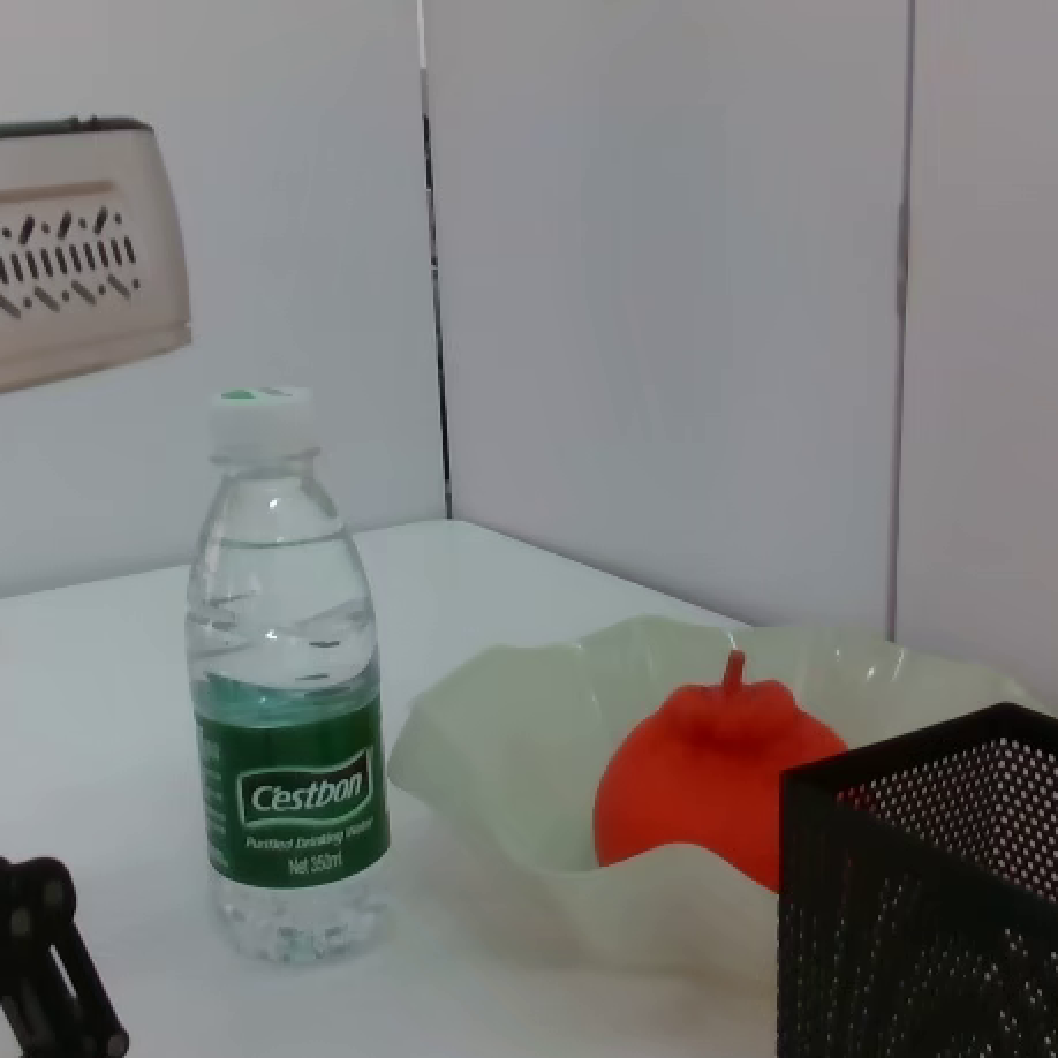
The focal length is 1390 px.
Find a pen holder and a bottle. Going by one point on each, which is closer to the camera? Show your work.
Pen holder: pixel (953, 1013), depth ≈ 26.9 cm
Bottle: pixel (282, 621), depth ≈ 41.6 cm
Depths: 26.9 < 41.6
Closer to the camera: pen holder
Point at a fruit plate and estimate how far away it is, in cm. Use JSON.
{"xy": [508, 743], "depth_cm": 52.2}
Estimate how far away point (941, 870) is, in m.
0.263
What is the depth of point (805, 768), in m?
0.302
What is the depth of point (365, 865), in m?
0.439
